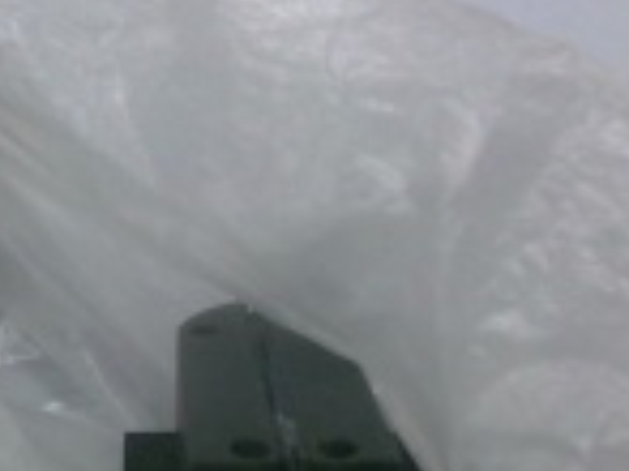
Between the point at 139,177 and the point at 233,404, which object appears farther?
the point at 139,177

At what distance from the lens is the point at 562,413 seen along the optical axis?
0.104 metres

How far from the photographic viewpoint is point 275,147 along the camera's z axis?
0.127 m

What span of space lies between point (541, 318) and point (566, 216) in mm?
16

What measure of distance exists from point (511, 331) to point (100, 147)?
58 millimetres

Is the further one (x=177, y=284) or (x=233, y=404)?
(x=177, y=284)

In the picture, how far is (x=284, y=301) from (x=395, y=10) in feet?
0.184

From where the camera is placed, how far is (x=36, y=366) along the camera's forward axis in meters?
0.112

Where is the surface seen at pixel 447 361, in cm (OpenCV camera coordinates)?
(1.5, 1.5, 11.0)

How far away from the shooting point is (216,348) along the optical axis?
0.313 ft

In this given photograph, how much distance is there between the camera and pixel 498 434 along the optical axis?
10.3 cm

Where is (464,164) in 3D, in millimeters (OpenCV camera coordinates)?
(19, -9, 125)

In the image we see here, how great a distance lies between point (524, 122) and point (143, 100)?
52 mm

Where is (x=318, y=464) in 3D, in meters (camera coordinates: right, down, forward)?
(0.000, 0.019, 0.077)

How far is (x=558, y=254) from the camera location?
11.7 cm

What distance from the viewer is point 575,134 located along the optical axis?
0.133 metres

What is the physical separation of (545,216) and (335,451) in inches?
2.03

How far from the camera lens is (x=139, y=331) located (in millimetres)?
114

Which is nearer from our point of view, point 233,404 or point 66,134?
point 233,404

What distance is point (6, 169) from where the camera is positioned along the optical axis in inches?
4.95

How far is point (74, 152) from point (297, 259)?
35 millimetres
